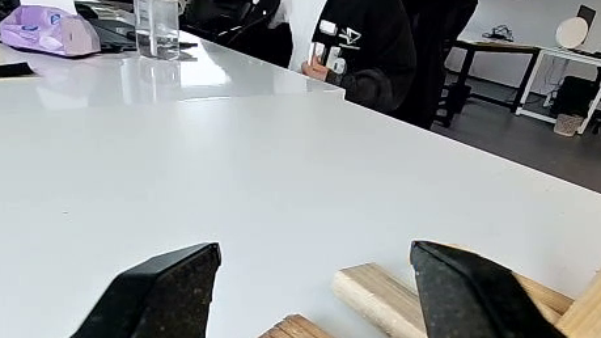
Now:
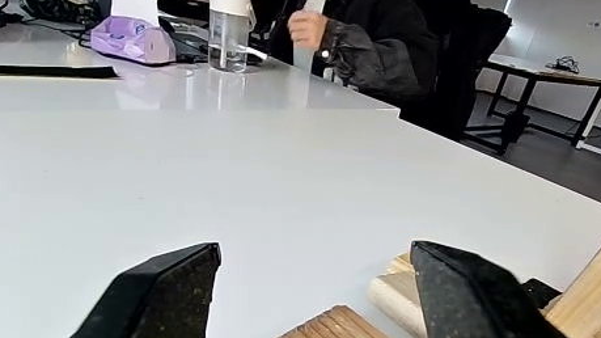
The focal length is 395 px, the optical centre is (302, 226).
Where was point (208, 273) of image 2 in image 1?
on the gripper
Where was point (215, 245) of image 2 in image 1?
on the gripper
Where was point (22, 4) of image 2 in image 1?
out of view
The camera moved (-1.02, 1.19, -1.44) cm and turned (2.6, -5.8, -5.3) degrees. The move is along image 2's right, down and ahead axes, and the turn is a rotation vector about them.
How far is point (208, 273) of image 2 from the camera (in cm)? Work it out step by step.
In image 1: it moves with the camera, so can't triangulate
Depth by eye ≈ 9.6 cm
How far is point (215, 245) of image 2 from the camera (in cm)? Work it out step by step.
In image 1: it moves with the camera, so can't triangulate
Depth by eye ≈ 10.0 cm
